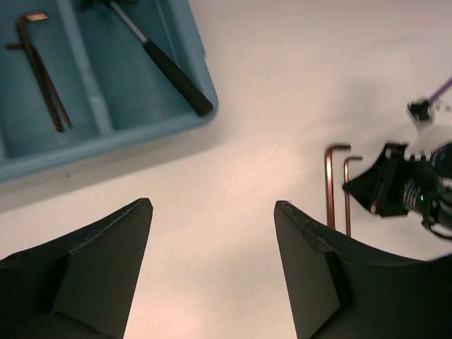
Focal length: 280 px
Q1. Given the gripper's current pointing direction, how far ahead of the fingertips is the tray near (141, 133)?
[A] 0.144m
[B] 0.452m
[C] 0.255m
A1. A

Q2. Teleop check — nudging the hand 0.3m forward, would it still be short of the hammer near (166, 67)?
[A] No
[B] Yes
A2. A

Q3. The tray near (141, 133) on the left side of the tool?
[A] No
[B] Yes
A3. B

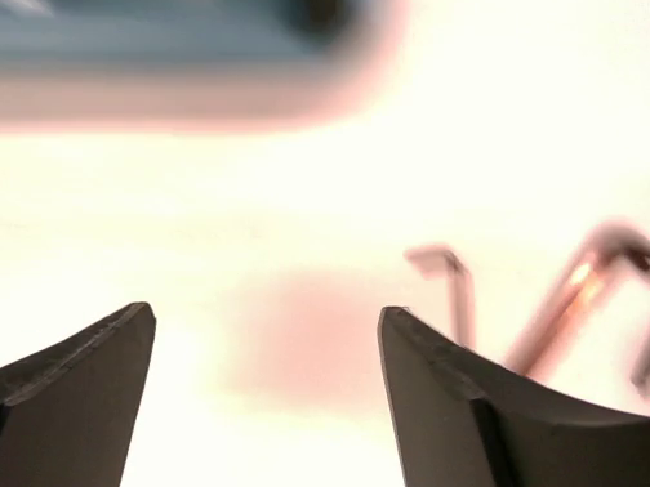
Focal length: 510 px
Q4. Given the gripper's current pointing direction, how far ahead of the fingertips is the tray near (115, 18)?
[A] 0.161m
[B] 0.341m
A4. A

Q5. The tray near (115, 18) on the left side of the tool?
[A] Yes
[B] No
A5. A

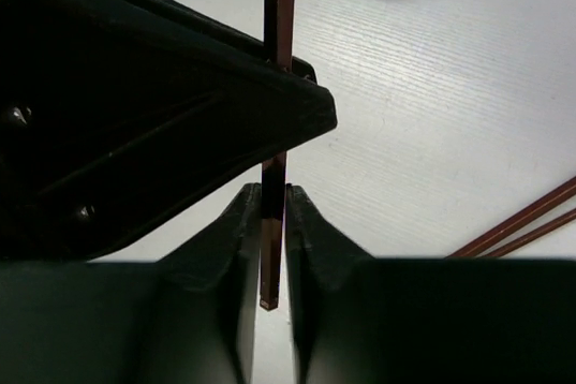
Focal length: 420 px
Q6. Given the gripper's current pointing direction, how far ahead of the fingertips is the loose keys near (544, 210)?
[A] 0.152m
[B] 0.066m
[C] 0.231m
[D] 0.100m
A6. B

Q7. The loose keys near (544, 210) on the left side of the tool?
[A] Yes
[B] No
A7. B

